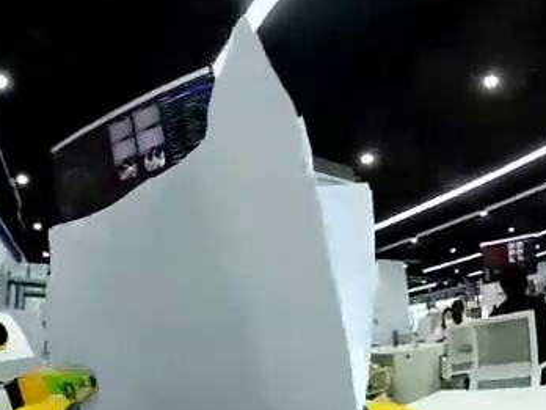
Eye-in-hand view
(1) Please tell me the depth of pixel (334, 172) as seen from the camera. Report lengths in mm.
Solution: 3349 mm
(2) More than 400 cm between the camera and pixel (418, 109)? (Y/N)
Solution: N
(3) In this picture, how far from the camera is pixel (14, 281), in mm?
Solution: 3531 mm
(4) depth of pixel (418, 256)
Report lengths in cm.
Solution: 633.8 cm
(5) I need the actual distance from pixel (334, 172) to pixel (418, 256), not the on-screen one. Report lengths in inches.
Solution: 159.3 in
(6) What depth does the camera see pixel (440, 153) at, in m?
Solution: 3.760 m
